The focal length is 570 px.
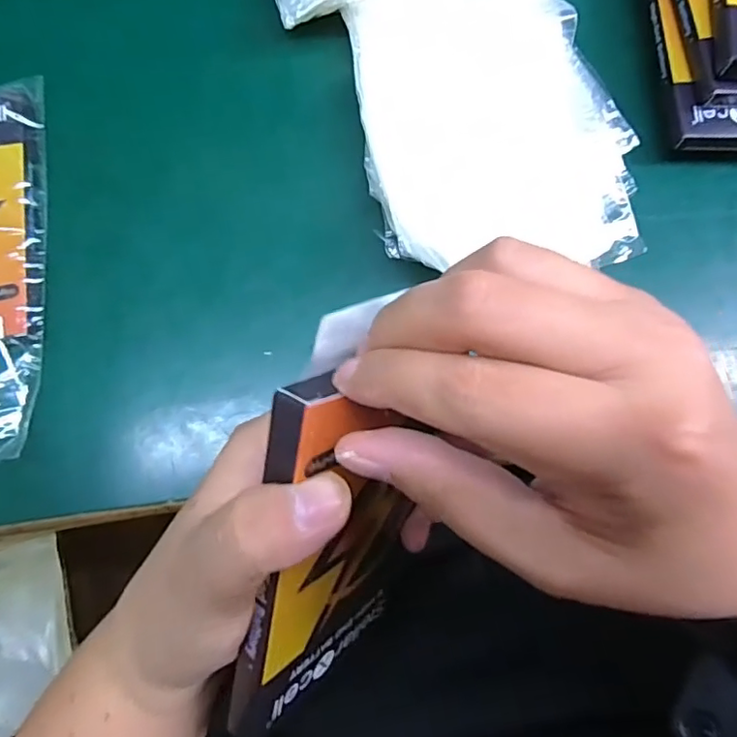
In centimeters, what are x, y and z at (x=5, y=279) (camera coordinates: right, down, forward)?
(-17.1, -4.4, 27.1)

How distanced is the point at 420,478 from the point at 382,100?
0.221 metres

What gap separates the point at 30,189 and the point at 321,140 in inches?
5.89

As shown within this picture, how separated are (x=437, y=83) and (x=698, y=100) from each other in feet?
0.456

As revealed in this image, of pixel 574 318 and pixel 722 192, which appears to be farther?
pixel 722 192

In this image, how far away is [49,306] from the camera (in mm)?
276

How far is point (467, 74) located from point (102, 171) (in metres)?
0.207

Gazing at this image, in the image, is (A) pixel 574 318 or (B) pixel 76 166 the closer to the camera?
(A) pixel 574 318

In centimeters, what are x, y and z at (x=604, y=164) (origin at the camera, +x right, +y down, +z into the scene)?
(12.9, -11.2, 29.4)

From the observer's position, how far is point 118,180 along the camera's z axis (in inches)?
11.66

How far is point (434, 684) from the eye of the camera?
0.264 metres

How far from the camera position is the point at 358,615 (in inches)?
9.27

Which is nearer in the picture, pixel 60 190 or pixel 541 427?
pixel 541 427

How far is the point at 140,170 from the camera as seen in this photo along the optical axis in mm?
299

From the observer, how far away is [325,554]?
191 millimetres

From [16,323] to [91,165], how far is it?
0.092 metres

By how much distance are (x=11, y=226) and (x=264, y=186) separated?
12.4 cm

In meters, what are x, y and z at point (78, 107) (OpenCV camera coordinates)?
(-0.159, -0.144, 0.302)

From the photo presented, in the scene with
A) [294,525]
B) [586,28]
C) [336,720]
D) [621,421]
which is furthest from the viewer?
[586,28]

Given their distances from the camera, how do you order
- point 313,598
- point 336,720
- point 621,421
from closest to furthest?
1. point 621,421
2. point 313,598
3. point 336,720

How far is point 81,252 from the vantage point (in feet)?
0.934

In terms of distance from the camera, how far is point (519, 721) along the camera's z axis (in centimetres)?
25.3

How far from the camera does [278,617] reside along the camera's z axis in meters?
0.185
